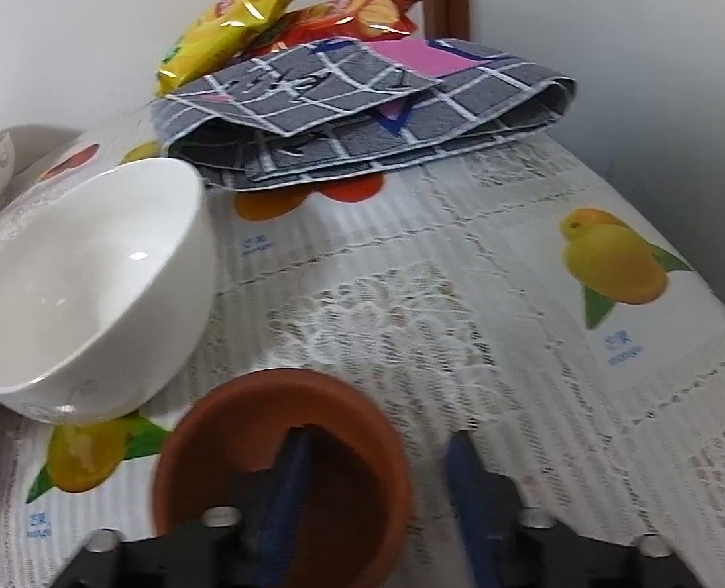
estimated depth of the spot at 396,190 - 21.1 cm
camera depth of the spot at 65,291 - 16.2 cm
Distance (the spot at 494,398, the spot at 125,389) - 11.9 cm
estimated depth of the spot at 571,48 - 32.2 cm
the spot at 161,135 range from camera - 19.0 cm
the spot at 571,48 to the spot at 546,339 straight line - 35.9 cm
